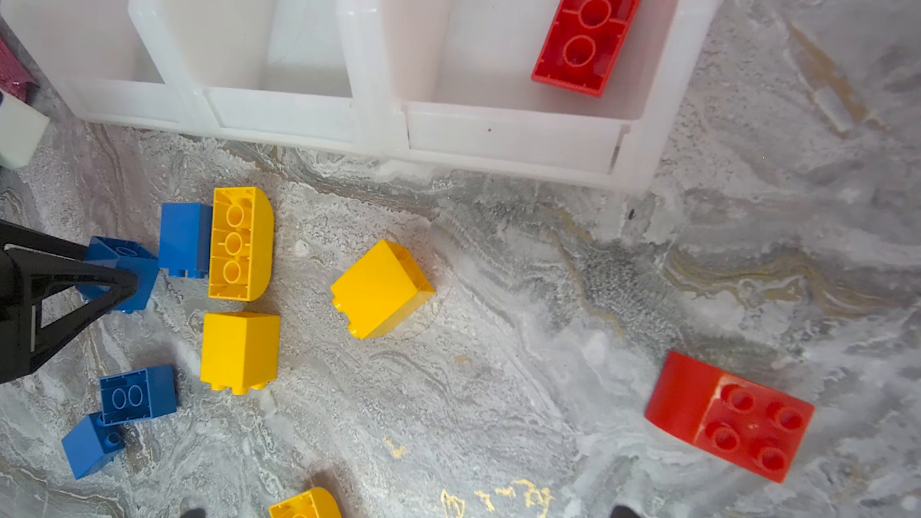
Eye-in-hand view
Told to pick the object farther left in the photo, which should the robot choose: the small yellow lego at pixel (x=240, y=336) or the red lego at pixel (x=739, y=419)?
The small yellow lego.
Say someone nudges the red lego at pixel (x=739, y=419) straight away from the middle of the picture. Would it slide left or right?
Right.
